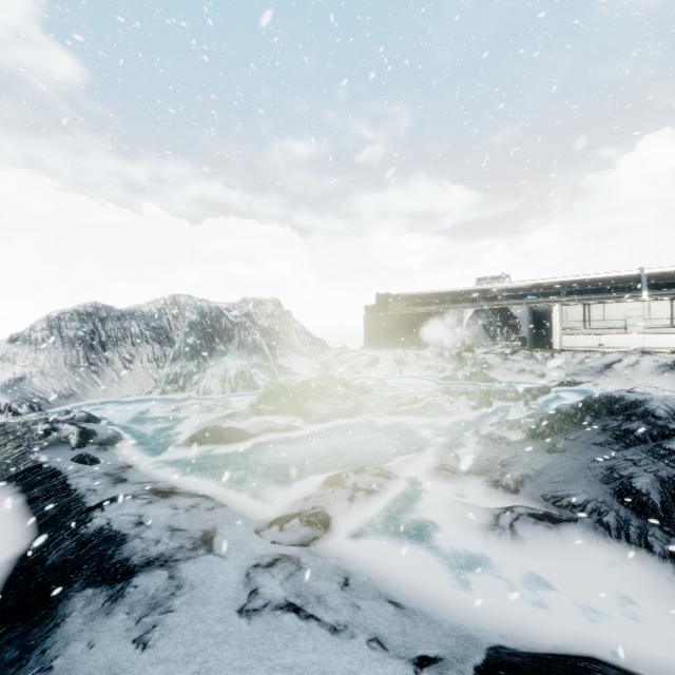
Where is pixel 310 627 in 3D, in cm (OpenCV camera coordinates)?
(-27, 290, 338)

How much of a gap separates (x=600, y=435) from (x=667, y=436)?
3.42ft

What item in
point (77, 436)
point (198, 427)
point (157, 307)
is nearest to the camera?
point (77, 436)

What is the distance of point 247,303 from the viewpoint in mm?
27953

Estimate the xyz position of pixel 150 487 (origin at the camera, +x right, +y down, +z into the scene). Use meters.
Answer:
(-3.73, 3.00, 6.73)

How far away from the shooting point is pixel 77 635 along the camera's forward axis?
3.39 meters

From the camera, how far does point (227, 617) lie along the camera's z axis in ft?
11.4

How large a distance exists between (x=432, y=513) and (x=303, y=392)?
7.82 meters

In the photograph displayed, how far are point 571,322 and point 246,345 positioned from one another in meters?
20.0

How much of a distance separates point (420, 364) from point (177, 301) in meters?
18.7

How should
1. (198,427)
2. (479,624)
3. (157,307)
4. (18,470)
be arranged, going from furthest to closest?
(157,307)
(198,427)
(18,470)
(479,624)

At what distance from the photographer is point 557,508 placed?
5.57 metres

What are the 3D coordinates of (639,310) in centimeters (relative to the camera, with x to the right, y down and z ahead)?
(1605, -143, 1792)

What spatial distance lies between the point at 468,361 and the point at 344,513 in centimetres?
1615

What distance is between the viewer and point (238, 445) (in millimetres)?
9469

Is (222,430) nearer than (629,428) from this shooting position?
No

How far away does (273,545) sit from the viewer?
4844 mm

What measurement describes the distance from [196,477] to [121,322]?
17535mm

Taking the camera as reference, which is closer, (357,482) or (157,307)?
(357,482)

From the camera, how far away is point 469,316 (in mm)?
23094

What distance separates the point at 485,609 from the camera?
3959 mm

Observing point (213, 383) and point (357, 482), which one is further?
point (213, 383)

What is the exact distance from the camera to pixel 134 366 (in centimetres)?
1972
